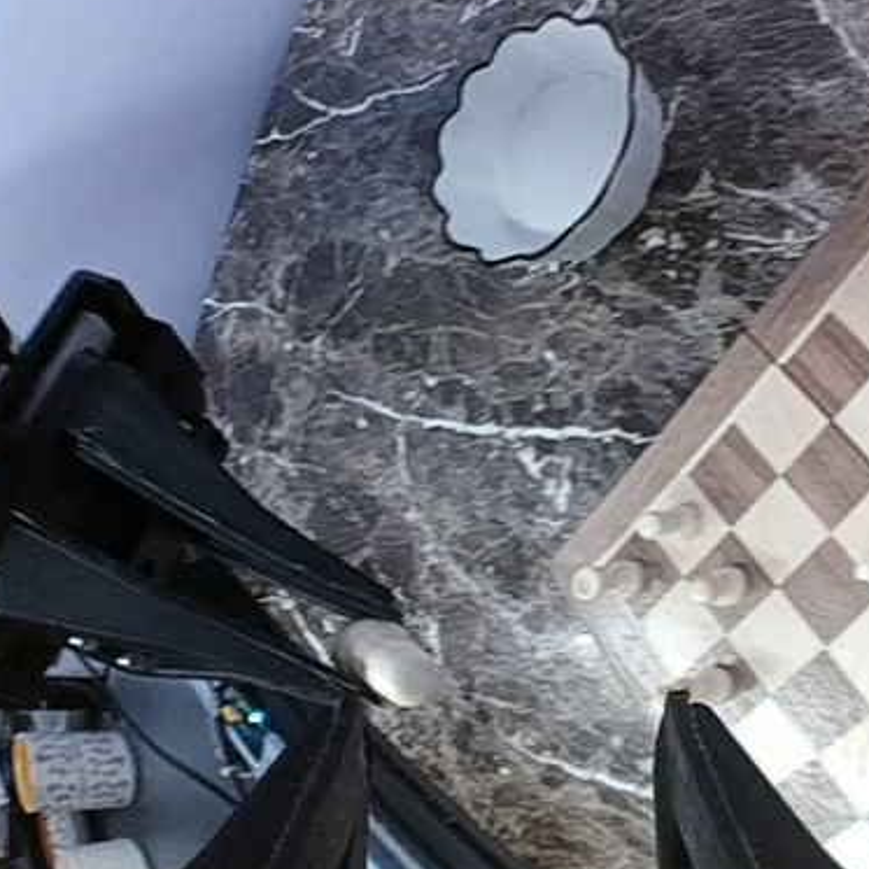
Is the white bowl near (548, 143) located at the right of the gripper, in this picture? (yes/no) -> Yes.
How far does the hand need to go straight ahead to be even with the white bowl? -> 38.1 centimeters.
